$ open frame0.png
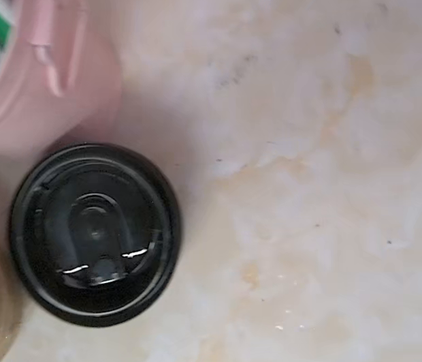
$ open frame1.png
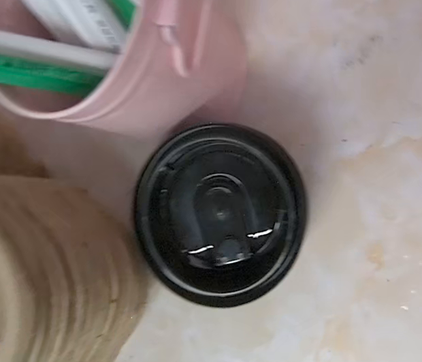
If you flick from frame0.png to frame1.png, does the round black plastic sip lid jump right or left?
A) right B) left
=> A
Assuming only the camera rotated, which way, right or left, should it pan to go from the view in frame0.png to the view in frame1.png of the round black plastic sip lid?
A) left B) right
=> A
